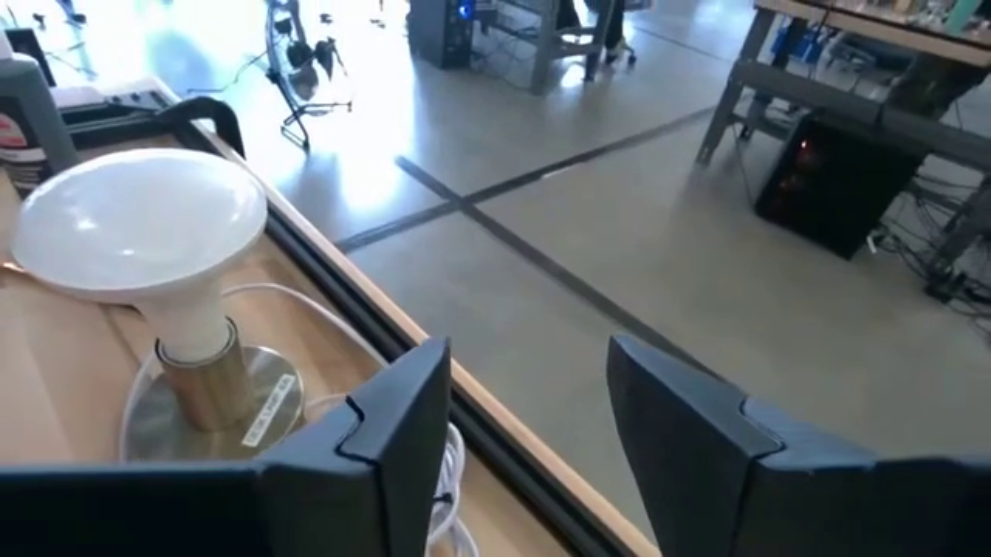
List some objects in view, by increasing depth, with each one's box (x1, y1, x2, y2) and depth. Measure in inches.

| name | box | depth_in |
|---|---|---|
| white lamp | [12, 149, 303, 460] | 7.9 |
| wooden workbench | [0, 136, 658, 557] | 13.3 |
| black computer tower | [756, 114, 924, 258] | 82.5 |
| black wheeled stand | [266, 70, 353, 153] | 96.4 |

